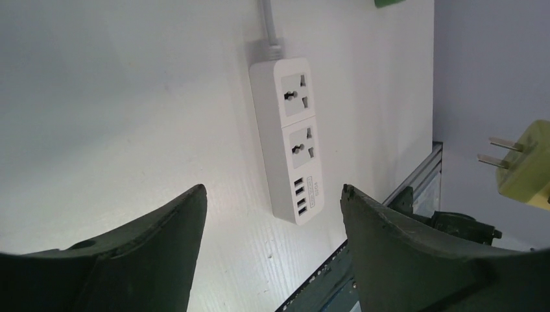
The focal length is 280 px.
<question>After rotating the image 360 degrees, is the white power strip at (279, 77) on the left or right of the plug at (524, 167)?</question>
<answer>Left</answer>
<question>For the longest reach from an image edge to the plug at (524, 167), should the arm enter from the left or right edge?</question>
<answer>Left</answer>
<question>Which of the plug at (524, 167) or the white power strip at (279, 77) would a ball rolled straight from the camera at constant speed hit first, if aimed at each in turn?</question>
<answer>The plug</answer>
